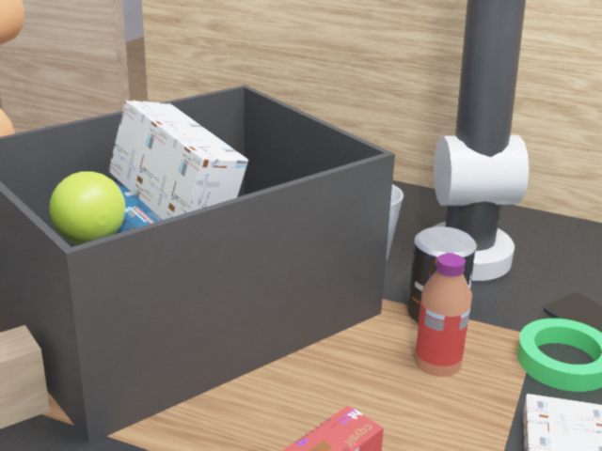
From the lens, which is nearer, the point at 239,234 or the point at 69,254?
the point at 69,254

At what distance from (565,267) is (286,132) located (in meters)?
0.439

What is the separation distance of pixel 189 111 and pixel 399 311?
0.382 metres

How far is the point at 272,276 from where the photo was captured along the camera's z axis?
90.7cm

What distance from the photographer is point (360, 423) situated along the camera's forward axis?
0.818 meters

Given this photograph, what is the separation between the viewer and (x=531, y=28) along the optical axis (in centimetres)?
122.4

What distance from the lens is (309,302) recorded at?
3.157ft

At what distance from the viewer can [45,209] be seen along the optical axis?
40.65 inches

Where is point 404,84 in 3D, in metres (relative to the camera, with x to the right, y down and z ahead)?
(0.168, -0.228, 1.342)

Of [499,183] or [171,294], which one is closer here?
[171,294]

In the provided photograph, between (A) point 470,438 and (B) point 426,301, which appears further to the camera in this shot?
(B) point 426,301

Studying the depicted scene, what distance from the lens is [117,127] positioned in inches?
41.38

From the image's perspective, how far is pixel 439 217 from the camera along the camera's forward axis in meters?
1.303

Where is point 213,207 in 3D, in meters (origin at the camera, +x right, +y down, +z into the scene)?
(-0.087, -0.018, 0.821)

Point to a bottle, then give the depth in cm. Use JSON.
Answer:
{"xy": [443, 318], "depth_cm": 91.1}

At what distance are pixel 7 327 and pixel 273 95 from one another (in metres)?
0.664

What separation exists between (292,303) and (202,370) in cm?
12.7

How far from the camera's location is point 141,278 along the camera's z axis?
79.5cm
